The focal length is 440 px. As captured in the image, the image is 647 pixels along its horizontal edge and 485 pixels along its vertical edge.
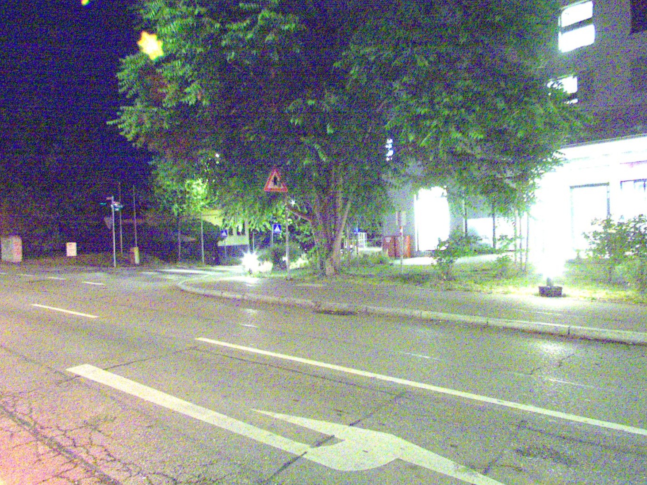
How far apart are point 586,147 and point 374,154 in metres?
10.7

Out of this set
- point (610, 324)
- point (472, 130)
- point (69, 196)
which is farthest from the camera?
point (69, 196)

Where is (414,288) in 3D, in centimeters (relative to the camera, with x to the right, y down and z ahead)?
(210, 103, 1043)

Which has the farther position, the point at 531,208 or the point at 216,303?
the point at 531,208

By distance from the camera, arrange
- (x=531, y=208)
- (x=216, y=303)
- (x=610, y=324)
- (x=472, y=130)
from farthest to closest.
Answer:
1. (x=531, y=208)
2. (x=216, y=303)
3. (x=472, y=130)
4. (x=610, y=324)

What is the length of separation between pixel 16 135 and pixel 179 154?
75.5 feet

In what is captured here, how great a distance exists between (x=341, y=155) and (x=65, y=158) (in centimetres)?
2621

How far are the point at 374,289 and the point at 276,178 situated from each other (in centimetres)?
413

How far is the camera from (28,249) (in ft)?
94.8

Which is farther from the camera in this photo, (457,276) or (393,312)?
(457,276)

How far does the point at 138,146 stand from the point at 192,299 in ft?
13.1

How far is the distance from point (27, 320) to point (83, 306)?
5.67 feet

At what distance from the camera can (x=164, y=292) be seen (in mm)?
12289

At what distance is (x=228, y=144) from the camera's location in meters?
12.2

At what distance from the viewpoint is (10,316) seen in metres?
8.20

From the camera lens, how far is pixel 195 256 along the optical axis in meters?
38.2

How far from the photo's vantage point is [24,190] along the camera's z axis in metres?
26.7

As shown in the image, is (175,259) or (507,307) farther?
(175,259)

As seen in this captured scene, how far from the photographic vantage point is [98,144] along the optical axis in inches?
1230

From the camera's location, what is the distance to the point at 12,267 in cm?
2434

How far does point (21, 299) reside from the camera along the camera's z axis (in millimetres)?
10639

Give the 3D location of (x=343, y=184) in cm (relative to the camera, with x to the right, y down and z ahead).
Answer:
(50, -141, 1117)

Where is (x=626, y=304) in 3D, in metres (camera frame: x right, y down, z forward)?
(5.14, 1.03, 7.88)
